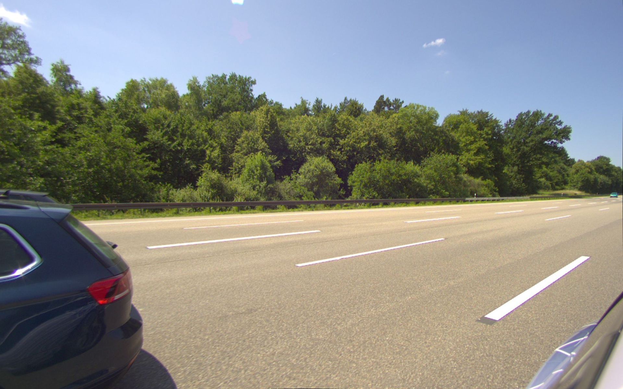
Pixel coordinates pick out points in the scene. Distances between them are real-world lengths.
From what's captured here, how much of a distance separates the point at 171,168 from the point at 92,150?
41.1ft

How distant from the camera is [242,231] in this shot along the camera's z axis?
38.0 ft

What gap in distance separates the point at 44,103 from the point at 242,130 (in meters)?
20.7

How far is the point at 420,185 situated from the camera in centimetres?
4626

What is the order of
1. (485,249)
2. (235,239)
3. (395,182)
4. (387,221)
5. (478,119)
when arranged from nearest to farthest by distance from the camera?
1. (485,249)
2. (235,239)
3. (387,221)
4. (395,182)
5. (478,119)

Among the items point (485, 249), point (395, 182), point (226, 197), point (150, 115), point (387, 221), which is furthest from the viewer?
point (395, 182)

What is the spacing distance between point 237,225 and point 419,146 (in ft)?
172

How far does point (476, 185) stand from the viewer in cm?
5742

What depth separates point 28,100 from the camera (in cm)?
2735

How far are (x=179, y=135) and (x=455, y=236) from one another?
34157 millimetres

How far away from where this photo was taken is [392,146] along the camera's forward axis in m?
52.0

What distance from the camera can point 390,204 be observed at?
108 feet

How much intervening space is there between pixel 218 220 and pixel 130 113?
22802mm

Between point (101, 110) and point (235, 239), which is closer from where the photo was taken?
point (235, 239)

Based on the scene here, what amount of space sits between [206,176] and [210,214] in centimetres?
764

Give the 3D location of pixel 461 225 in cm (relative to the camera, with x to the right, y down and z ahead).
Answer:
(692, 148, 1448)

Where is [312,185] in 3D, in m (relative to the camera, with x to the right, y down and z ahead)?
(0.54, -0.47, 32.81)

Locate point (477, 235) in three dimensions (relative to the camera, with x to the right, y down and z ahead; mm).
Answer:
(5742, 1469, 10878)

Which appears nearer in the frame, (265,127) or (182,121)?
(182,121)

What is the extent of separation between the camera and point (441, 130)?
67352 millimetres

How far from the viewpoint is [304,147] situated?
145 feet

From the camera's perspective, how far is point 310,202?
2535cm

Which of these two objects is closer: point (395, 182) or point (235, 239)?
point (235, 239)
